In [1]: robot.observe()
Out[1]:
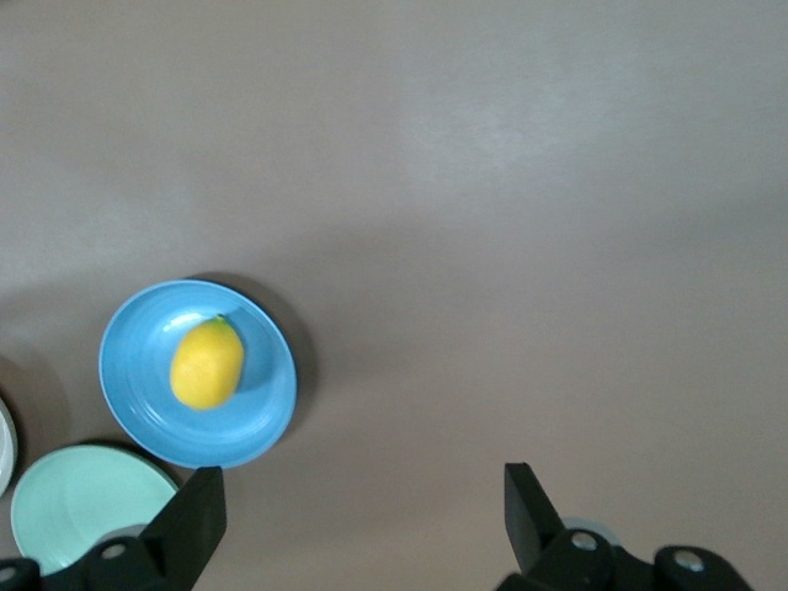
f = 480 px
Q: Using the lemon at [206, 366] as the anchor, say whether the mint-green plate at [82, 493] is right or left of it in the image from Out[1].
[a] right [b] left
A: b
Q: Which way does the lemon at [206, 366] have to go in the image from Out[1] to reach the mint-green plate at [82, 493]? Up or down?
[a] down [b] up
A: a
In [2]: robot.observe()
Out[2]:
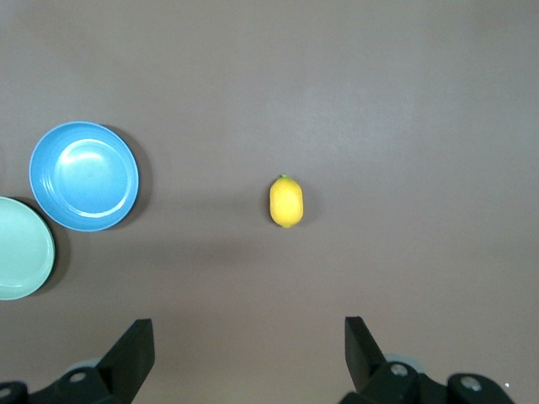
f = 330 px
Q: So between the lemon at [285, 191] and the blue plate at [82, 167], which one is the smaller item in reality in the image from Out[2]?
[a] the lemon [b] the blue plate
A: a
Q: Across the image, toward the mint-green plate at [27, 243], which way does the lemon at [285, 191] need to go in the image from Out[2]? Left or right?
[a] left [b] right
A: a
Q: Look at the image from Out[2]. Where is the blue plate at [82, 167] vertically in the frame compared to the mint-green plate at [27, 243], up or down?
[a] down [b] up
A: b
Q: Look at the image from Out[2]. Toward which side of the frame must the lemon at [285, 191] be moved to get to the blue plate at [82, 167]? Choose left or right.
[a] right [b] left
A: b
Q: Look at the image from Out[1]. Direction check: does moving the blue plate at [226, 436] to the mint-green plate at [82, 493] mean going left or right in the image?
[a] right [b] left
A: b
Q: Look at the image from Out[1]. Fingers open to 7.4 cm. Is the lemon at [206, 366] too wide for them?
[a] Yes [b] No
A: b
